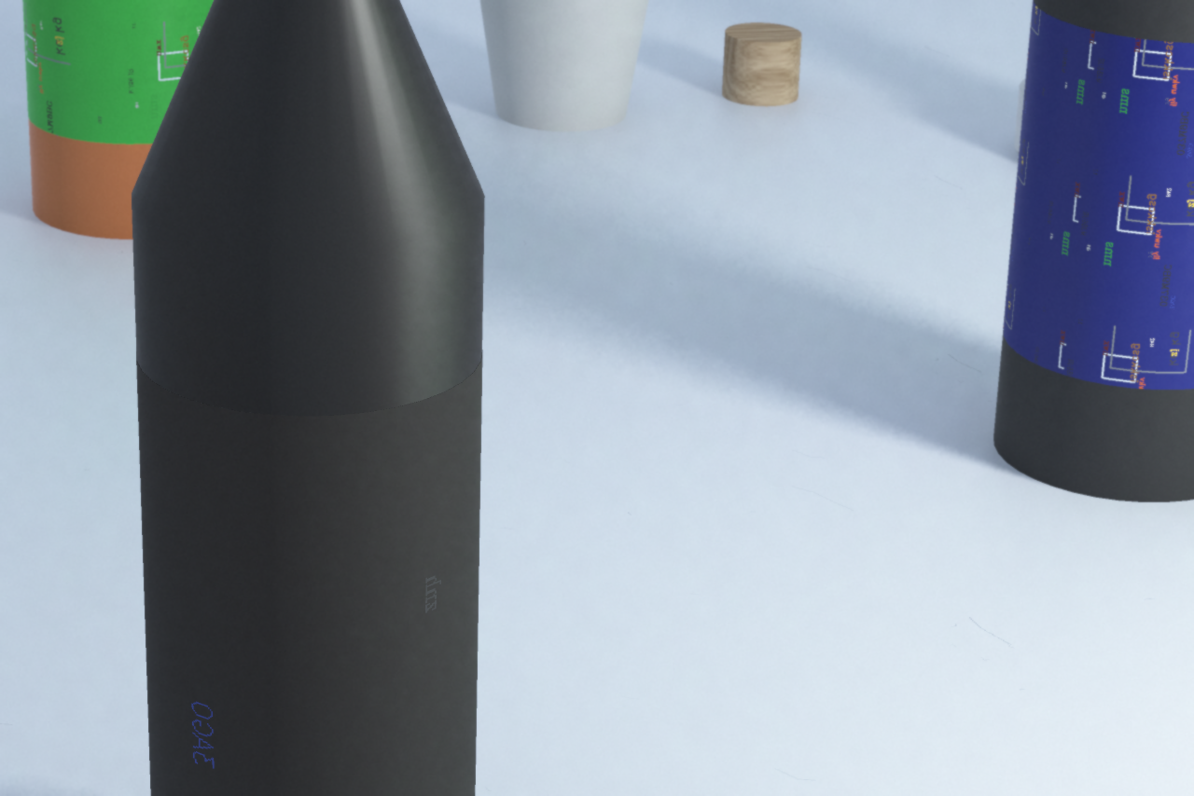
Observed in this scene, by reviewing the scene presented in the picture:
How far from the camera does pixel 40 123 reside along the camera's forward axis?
1.145 m

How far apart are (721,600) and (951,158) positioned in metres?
0.469

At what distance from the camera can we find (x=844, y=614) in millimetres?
853

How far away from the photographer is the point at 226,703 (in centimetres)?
62.5

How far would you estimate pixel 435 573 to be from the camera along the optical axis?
624 millimetres

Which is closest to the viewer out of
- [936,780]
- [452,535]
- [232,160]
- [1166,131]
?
[232,160]

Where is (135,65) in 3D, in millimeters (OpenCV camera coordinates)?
(-181, -130, 1119)

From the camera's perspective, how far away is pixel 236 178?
22.99 inches

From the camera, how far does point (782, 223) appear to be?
119.0 cm

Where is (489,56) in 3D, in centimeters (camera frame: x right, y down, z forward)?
(-4.9, -15.7, 130.9)

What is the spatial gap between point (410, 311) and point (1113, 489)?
15.82 inches

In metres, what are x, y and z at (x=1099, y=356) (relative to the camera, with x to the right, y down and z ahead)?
(0.162, -0.013, 0.921)

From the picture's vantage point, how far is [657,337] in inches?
41.81

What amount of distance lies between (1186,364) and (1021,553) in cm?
8.4

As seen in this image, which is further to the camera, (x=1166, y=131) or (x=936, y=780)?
(x=1166, y=131)

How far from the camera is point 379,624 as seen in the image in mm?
619

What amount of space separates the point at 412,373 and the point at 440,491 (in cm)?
3.1

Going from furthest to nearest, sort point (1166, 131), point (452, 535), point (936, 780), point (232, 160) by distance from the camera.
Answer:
point (1166, 131) > point (936, 780) > point (452, 535) > point (232, 160)

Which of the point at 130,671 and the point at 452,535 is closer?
the point at 452,535

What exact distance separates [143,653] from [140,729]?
1.75 inches

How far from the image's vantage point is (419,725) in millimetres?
635

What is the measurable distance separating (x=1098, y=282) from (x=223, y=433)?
396 mm
